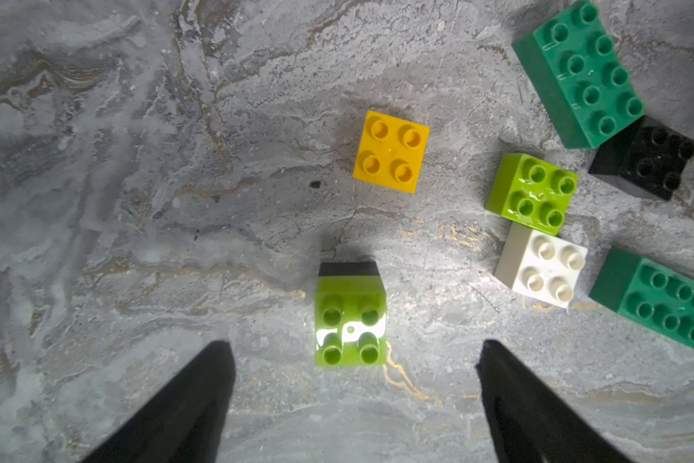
Q: Suppose a coordinate system puts the black brick near column 644, row 157 at a higher x than the lone yellow brick near column 392, row 151. Toward which image side, right or left, does x increase?
[A] left
[B] right
A: B
Q: Moving sideways, through which edge could the lime brick near column 531, row 192 leave the frame after the shorter trip: right or left?
[A] right
[B] left
A: A
Q: If this photo were rotated 90 degrees counterclockwise, would the lone yellow brick near column 392, row 151 be above or below the black brick near column 644, row 157?
[A] below
[B] above
A: A
Q: If a horizontal line swept up the image from its bottom edge, which would it touch first, the white brick near column 541, row 265 or the black brick near column 644, row 157?
[A] the black brick
[B] the white brick
A: B
